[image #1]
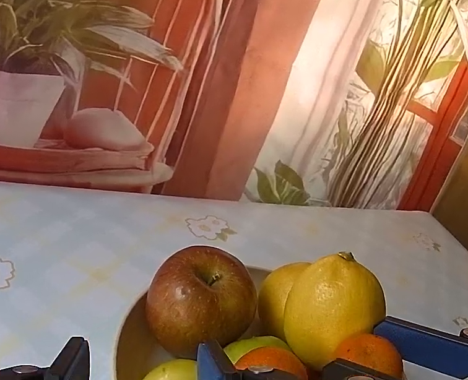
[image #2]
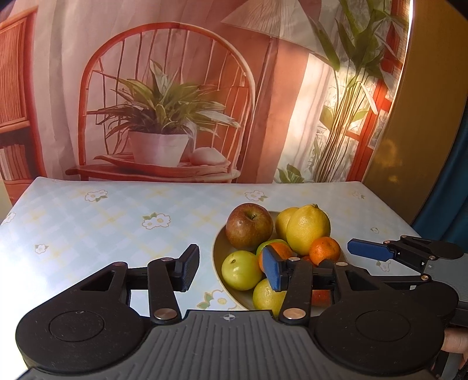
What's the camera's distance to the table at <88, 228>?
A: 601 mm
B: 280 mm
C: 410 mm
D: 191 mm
B: 280 mm

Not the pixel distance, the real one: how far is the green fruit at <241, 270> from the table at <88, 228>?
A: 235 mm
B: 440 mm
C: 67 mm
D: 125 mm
A: 235 mm

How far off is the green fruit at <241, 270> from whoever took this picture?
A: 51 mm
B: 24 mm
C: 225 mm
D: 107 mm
C: 225 mm

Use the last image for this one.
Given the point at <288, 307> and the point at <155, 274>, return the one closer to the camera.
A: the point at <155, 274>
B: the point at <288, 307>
B: the point at <288, 307>

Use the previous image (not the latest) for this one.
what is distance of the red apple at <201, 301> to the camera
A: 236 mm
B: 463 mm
A: 236 mm

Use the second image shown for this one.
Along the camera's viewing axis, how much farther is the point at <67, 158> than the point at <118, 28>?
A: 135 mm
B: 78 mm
A: 135 mm

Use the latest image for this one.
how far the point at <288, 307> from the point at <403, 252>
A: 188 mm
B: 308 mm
A: 188 mm

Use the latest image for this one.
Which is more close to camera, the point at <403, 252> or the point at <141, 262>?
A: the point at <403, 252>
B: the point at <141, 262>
A: the point at <403, 252>

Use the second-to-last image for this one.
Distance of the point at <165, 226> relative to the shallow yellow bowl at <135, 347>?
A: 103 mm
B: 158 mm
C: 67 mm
B: 158 mm

